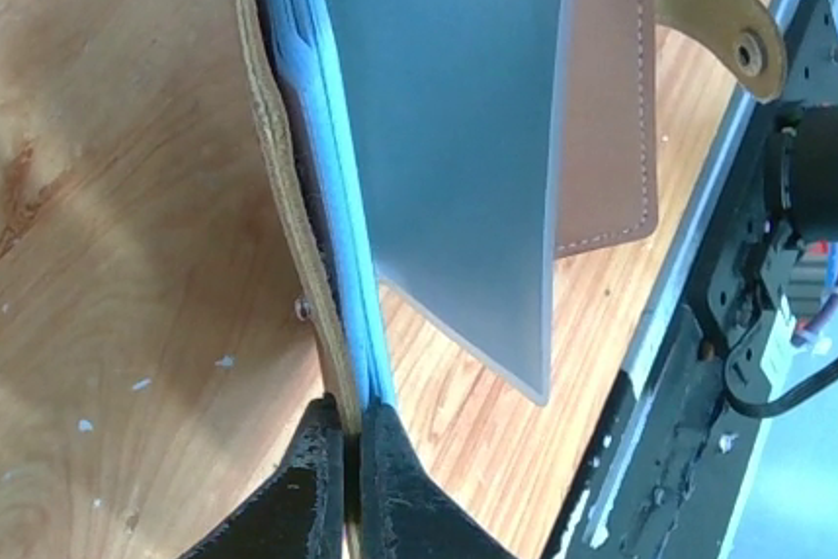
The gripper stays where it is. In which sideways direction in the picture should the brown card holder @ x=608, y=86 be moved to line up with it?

Left

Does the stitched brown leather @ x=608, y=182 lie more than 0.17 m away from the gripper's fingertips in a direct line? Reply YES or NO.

NO

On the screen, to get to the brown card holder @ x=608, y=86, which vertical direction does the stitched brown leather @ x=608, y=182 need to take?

Up

